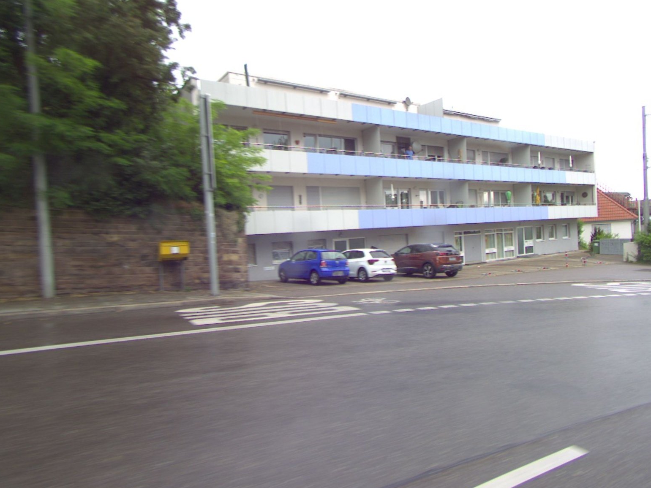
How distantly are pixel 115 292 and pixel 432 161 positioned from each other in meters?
20.4

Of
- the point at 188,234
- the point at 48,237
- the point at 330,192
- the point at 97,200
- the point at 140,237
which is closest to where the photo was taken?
the point at 48,237

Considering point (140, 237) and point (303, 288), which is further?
point (303, 288)

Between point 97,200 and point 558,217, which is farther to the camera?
point 558,217

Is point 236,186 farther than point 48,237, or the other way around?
point 236,186

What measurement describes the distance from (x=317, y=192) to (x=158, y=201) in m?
11.2

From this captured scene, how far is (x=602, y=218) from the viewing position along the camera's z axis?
4833 cm

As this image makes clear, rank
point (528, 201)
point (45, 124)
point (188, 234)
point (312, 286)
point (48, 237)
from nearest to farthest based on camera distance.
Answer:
point (45, 124) < point (48, 237) < point (188, 234) < point (312, 286) < point (528, 201)

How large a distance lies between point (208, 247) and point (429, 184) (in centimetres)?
1996

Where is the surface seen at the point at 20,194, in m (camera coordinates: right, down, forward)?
(-8.08, -1.25, 10.63)

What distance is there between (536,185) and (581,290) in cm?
2476

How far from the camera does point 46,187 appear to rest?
10909mm

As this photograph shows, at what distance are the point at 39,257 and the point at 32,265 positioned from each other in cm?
54

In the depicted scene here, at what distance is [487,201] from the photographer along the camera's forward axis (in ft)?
105

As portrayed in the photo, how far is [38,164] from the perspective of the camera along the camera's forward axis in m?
10.3

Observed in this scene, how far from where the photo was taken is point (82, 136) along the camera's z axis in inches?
429

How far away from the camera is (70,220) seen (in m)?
11.2

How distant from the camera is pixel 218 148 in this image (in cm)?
1539

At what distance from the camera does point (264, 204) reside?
20.8 meters

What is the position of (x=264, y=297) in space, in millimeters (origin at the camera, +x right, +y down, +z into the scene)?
(-1652, 1389, 11040)

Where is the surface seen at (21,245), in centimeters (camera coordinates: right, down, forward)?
(-797, 2, 1053)

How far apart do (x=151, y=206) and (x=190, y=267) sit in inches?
85.7

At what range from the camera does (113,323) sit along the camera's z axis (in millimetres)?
11713
